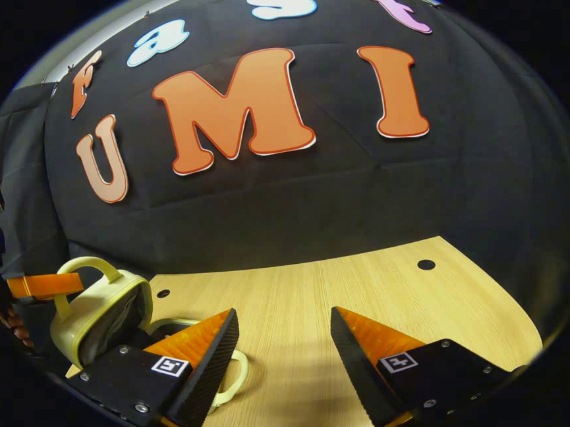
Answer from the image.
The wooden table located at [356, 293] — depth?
Estimated at 47.0 centimetres.
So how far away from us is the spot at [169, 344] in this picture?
Roughly 8.3 centimetres from the viewpoint.
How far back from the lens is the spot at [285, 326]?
41.2 centimetres or so.
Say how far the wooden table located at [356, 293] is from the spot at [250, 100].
Estimated: 57.6 centimetres.
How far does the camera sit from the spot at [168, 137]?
Depth: 45.1 centimetres.
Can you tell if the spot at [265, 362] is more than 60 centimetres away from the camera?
no
